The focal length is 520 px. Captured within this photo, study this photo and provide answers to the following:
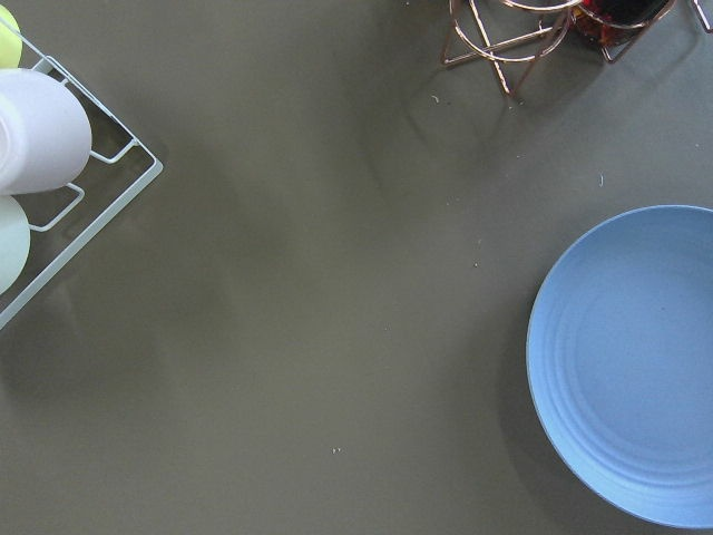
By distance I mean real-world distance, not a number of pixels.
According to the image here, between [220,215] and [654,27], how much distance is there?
0.389 m

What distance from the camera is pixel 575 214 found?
408 millimetres

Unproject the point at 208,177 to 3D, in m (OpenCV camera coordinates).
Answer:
(-0.117, -0.074, 0.411)

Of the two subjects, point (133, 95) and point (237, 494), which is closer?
point (237, 494)

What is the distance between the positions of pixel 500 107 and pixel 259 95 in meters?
0.196

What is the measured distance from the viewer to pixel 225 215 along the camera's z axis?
0.407 m

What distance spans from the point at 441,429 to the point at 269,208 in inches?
8.42

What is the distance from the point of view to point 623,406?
387mm

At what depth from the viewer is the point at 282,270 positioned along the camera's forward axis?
0.401 meters

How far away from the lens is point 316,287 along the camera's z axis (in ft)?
1.310

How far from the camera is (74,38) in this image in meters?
0.426

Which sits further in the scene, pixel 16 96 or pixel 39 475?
pixel 39 475

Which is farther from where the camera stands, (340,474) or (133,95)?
(133,95)

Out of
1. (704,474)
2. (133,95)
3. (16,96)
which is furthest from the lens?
(133,95)

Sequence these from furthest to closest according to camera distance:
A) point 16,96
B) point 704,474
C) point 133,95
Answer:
point 133,95 → point 704,474 → point 16,96

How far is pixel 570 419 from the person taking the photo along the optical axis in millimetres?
381

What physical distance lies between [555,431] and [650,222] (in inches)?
6.72

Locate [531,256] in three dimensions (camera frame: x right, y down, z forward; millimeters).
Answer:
(136, -11, 404)

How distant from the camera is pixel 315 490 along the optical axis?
37.9cm

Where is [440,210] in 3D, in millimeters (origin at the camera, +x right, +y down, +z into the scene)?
(66, -48, 408)

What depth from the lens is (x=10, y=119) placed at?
0.275 m

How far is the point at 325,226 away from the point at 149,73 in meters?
0.193

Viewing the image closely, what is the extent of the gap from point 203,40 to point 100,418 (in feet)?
1.013
